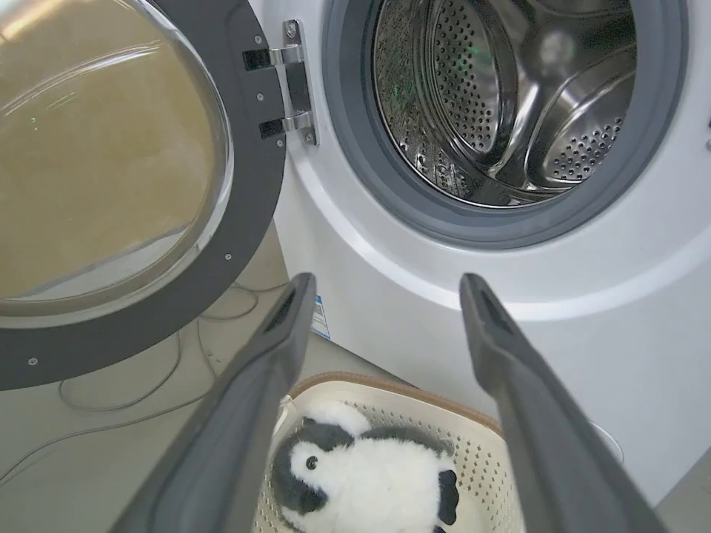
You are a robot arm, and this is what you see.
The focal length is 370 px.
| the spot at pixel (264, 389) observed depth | 7.7 centimetres. |
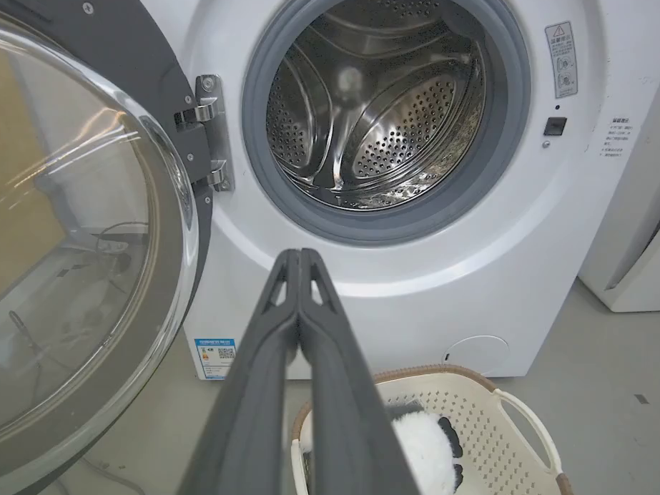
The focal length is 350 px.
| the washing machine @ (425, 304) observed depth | 54.7 centimetres. |
